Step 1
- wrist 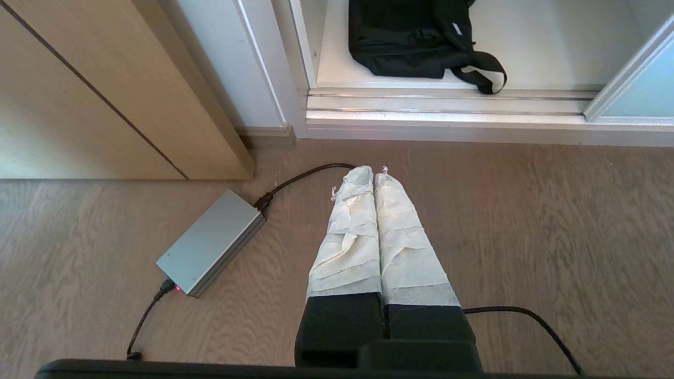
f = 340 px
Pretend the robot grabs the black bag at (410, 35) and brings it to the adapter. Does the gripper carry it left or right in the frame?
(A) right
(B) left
B
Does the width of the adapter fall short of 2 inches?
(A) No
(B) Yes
A
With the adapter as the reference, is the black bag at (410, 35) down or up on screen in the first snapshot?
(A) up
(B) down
A
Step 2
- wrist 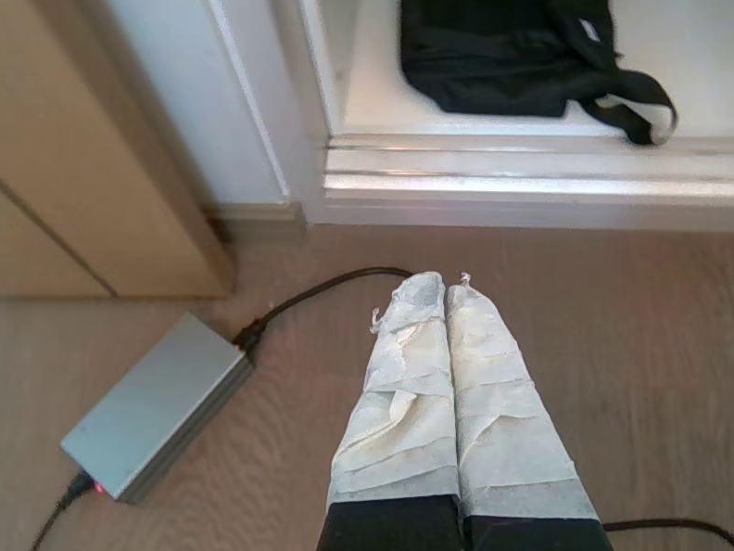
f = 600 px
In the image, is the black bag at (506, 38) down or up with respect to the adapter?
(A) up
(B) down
A
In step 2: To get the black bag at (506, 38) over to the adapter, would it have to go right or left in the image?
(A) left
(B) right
A
